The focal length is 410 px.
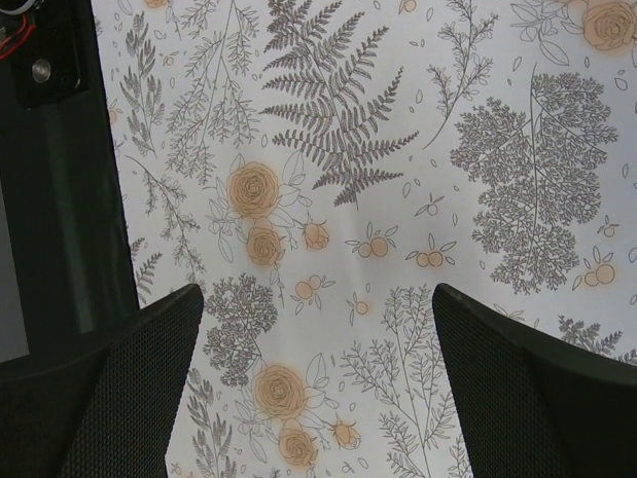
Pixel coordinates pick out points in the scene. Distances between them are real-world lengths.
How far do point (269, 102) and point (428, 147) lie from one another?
0.12 meters

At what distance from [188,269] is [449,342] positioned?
227 millimetres

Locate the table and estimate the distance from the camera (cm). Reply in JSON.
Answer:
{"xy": [341, 267], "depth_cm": 27.5}

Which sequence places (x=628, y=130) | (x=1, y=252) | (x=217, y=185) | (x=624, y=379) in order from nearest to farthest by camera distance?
(x=624, y=379) → (x=628, y=130) → (x=217, y=185) → (x=1, y=252)

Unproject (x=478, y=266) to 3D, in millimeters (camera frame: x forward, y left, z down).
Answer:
(251, -99, 17)

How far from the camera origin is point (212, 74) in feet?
0.97

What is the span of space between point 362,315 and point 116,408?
0.653 ft

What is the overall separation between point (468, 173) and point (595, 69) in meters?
0.09

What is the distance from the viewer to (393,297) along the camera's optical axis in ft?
0.87

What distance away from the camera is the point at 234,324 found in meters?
0.30

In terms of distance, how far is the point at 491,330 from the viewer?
0.10 metres

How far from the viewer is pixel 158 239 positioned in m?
0.31

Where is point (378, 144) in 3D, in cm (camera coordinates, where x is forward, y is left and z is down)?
(26.5, -3.9, -6.2)

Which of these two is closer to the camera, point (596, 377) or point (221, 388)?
point (596, 377)

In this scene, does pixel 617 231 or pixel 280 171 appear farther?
pixel 280 171

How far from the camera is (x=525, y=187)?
9.51 inches

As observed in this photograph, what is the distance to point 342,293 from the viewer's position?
0.28 m

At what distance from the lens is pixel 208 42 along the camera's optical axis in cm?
29.7
